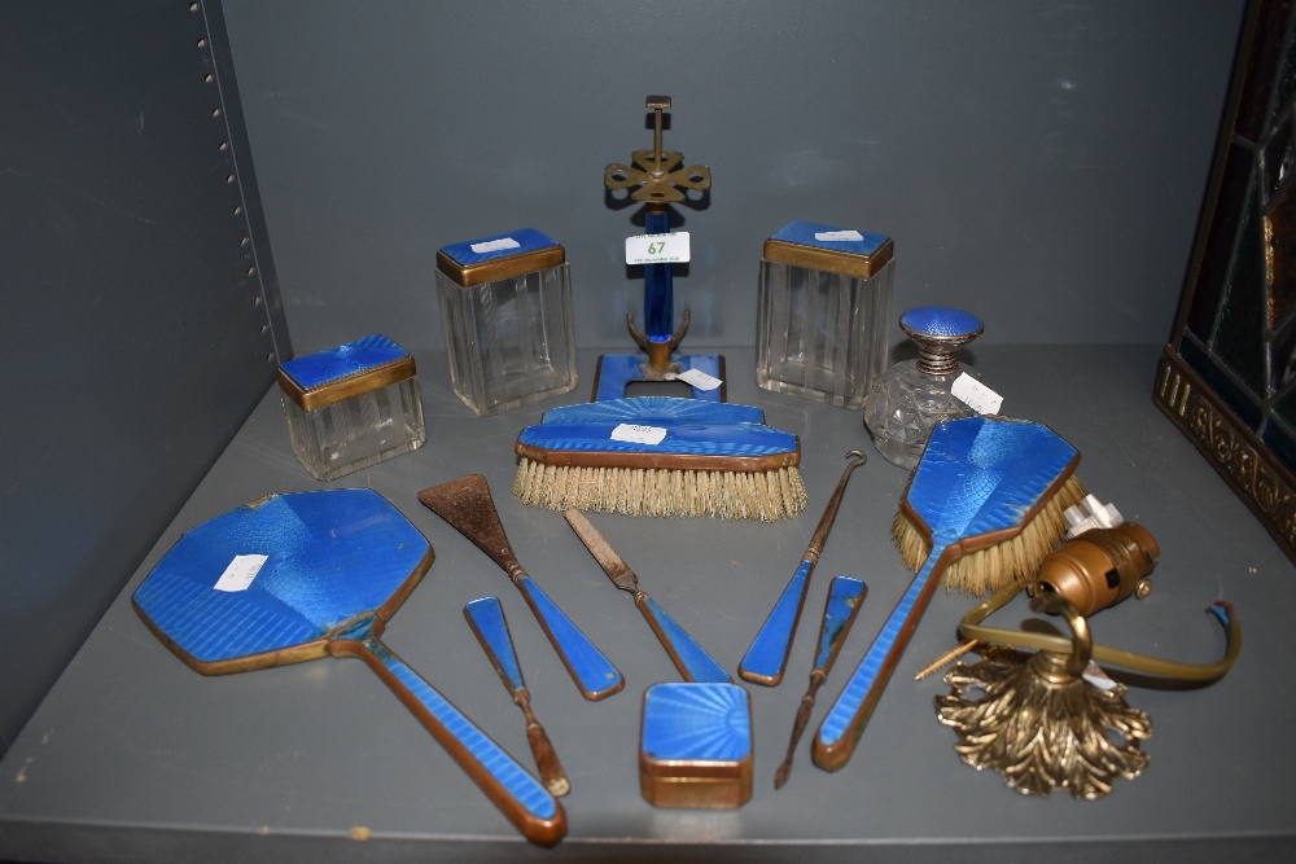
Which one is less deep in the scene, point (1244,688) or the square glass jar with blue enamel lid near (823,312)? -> Between point (1244,688) and the square glass jar with blue enamel lid near (823,312), the one that comes first in depth is point (1244,688).
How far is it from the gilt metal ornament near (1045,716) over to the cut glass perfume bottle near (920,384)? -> The 3D distance between the gilt metal ornament near (1045,716) and the cut glass perfume bottle near (920,384) comes to 9.1 inches.
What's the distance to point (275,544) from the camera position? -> Point (275,544) sits 25.6 inches from the camera.
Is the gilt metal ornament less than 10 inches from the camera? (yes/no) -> no
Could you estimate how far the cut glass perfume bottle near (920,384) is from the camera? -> In camera coordinates, the cut glass perfume bottle near (920,384) has a depth of 28.4 inches.
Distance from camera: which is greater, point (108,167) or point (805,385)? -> Comparing how far point (108,167) and point (805,385) are from the camera, the farther is point (805,385).
